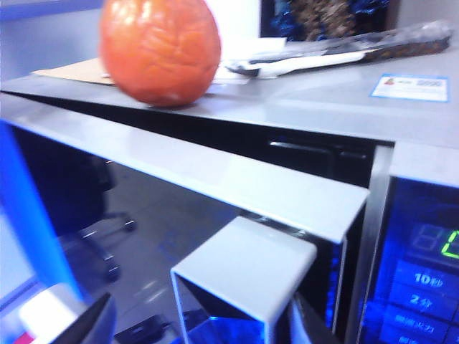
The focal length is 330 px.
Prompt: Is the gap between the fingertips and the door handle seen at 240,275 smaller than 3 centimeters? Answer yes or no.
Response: yes

